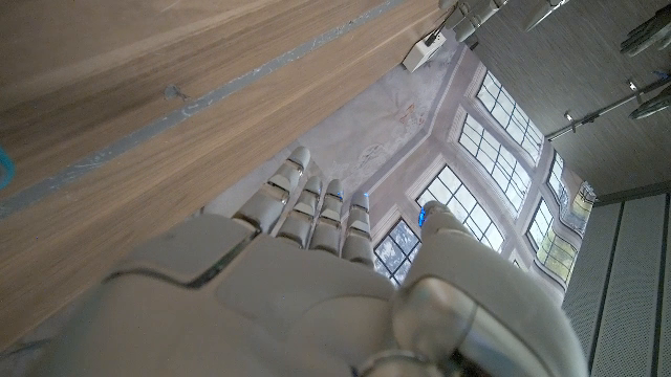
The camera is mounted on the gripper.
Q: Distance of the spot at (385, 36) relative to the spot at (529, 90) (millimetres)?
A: approximately 1094 millimetres
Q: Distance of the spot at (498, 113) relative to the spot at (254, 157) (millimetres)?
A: approximately 900 millimetres
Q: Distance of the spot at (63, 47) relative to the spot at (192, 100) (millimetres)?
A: approximately 99 millimetres
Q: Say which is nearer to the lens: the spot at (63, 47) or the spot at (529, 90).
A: the spot at (63, 47)
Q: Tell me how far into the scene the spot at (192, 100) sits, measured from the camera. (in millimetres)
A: approximately 228 millimetres
